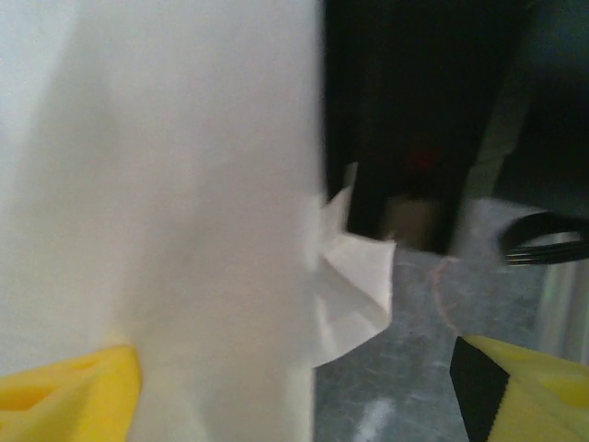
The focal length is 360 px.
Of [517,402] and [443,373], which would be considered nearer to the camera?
[517,402]

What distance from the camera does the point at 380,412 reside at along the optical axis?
19.5 cm

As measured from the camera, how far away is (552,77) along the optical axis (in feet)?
0.19

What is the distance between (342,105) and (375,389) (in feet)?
0.58

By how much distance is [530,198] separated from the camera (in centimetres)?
7.0

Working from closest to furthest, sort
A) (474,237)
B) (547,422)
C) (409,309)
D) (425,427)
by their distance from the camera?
1. (547,422)
2. (425,427)
3. (409,309)
4. (474,237)

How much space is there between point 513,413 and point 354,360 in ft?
0.46

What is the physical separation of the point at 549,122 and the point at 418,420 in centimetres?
19.0

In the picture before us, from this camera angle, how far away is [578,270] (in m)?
0.30

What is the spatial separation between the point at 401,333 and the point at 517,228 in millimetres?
142

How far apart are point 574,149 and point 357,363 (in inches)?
6.73

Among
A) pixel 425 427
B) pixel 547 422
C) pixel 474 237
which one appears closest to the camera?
pixel 547 422

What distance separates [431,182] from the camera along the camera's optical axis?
0.06 meters

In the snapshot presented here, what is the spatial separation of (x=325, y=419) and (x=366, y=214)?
15.8 centimetres

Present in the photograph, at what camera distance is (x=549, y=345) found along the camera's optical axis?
9.79 inches

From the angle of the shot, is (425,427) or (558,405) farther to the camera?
(425,427)

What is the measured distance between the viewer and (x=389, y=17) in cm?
4.9

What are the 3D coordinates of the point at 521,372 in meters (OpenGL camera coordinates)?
(0.046, -0.030, -0.071)

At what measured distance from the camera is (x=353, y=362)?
0.20 meters

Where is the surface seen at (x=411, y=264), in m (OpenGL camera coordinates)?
(0.084, -0.029, -0.248)

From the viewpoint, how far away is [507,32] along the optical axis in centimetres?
4.5

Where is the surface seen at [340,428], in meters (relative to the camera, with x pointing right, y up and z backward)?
(0.026, -0.107, -0.185)
